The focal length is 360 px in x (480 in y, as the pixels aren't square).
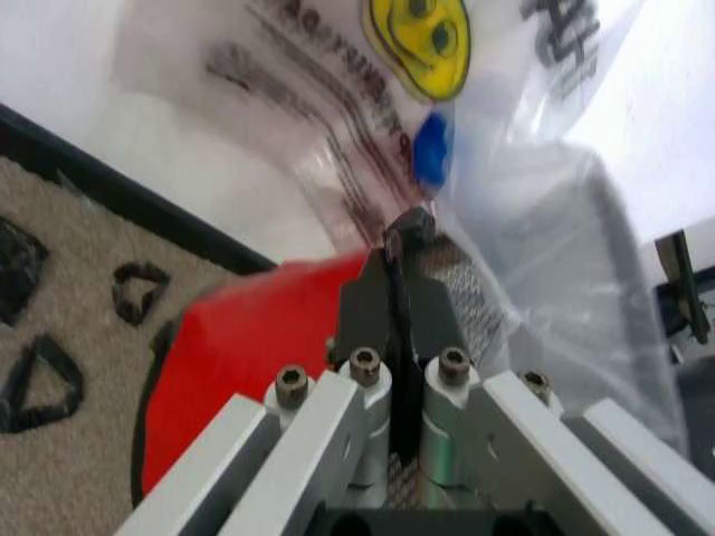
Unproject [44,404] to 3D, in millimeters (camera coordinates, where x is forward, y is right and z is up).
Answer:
(325, -282, -91)

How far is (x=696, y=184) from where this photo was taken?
1.530 feet

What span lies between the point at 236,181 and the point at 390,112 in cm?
18.2

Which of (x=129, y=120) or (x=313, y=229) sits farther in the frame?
(x=313, y=229)

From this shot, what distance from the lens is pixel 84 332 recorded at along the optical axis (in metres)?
0.36

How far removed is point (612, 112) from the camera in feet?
1.21

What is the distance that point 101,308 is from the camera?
1.251 ft

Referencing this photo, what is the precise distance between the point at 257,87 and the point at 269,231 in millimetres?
182

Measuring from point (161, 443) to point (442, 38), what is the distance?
0.29 m

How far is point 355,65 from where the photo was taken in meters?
0.30

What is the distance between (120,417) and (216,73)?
0.28m

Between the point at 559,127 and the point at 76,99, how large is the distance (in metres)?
0.42

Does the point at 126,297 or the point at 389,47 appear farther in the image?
the point at 126,297

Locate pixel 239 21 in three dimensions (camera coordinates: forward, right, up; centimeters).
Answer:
(25.2, -8.1, 13.0)

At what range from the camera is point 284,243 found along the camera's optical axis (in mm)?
486

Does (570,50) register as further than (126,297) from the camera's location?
No

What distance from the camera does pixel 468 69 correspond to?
28.6 centimetres

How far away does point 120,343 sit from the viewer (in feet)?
1.27

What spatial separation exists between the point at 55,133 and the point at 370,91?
295 millimetres

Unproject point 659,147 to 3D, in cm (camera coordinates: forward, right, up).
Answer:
(40.9, 34.5, 10.4)

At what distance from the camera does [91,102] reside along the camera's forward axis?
0.32m
